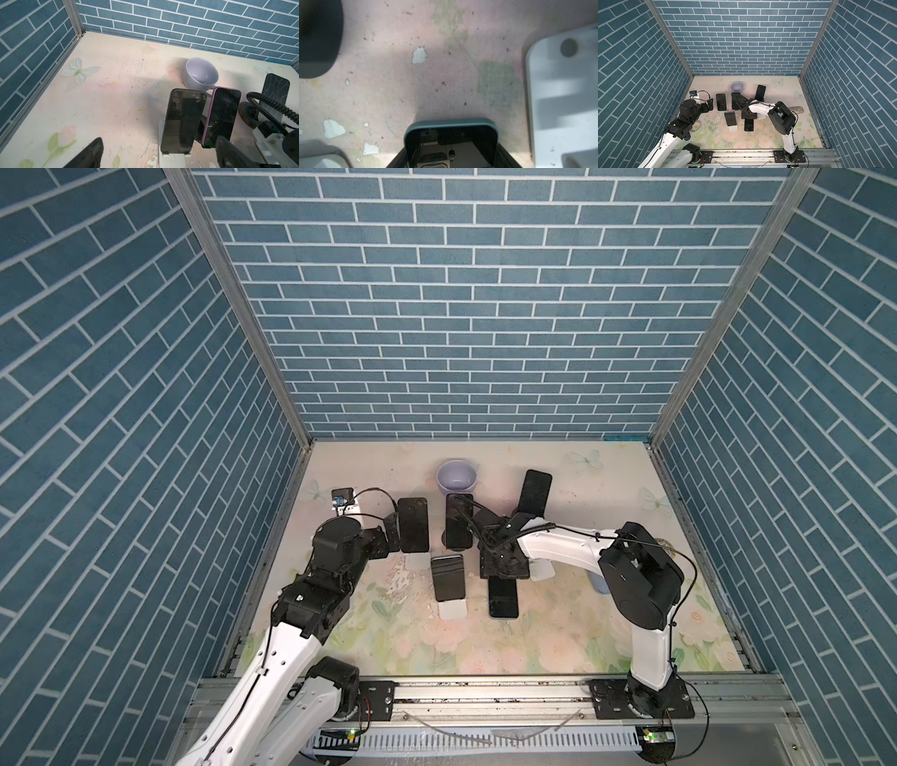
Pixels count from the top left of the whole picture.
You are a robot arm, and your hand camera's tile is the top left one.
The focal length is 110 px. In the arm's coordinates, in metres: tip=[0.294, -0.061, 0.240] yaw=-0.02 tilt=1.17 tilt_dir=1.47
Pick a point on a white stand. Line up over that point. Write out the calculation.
White stand: pixel (171, 160)
Going straight down, the gripper lands at: (138, 166)
Error right in the picture ~ 0.082 m
Error up in the picture ~ 0.012 m
Picture right, in the arm's axes = (cos(yaw), sin(yaw)) = (cos(-0.02), sin(-0.02)) = (1.000, -0.020)
Picture up, in the arm's axes = (-sin(yaw), cos(yaw)) = (0.020, 1.000)
Move = error right * picture right + error up * picture up = 0.082 * (1.000, -0.020) + 0.012 * (0.020, 1.000) = (0.082, 0.010) m
New position = tip + move = (0.294, -0.061) + (0.082, 0.010) = (0.376, -0.051) m
Length of the move = sqrt(0.082**2 + 0.010**2) = 0.083 m
Lined up before moving (within 0.02 m)? 0.083 >= 0.02, so no
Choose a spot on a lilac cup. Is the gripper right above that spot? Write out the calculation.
Lilac cup: pixel (200, 73)
Going straight down, the gripper lands at: (138, 166)
Error right in the picture ~ 0.211 m
Error up in the picture ~ 0.269 m
Picture right, in the arm's axes = (cos(yaw), sin(yaw)) = (cos(-0.02), sin(-0.02)) = (1.000, -0.020)
Picture up, in the arm's axes = (-sin(yaw), cos(yaw)) = (0.020, 1.000)
Move = error right * picture right + error up * picture up = 0.211 * (1.000, -0.020) + 0.269 * (0.020, 1.000) = (0.216, 0.265) m
New position = tip + move = (0.294, -0.061) + (0.216, 0.265) = (0.510, 0.204) m
Length of the move = sqrt(0.216**2 + 0.265**2) = 0.342 m
Lined up (within 0.02 m)? 0.342 >= 0.02, so no
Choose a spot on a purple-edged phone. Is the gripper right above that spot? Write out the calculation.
Purple-edged phone: pixel (221, 116)
Going straight down, the gripper lands at: (138, 166)
Error right in the picture ~ 0.185 m
Error up in the picture ~ 0.086 m
Picture right, in the arm's axes = (cos(yaw), sin(yaw)) = (cos(-0.02), sin(-0.02)) = (1.000, -0.020)
Picture up, in the arm's axes = (-sin(yaw), cos(yaw)) = (0.020, 1.000)
Move = error right * picture right + error up * picture up = 0.185 * (1.000, -0.020) + 0.086 * (0.020, 1.000) = (0.187, 0.082) m
New position = tip + move = (0.294, -0.061) + (0.187, 0.082) = (0.481, 0.021) m
Length of the move = sqrt(0.187**2 + 0.082**2) = 0.204 m
Lined up (within 0.02 m)? 0.204 >= 0.02, so no
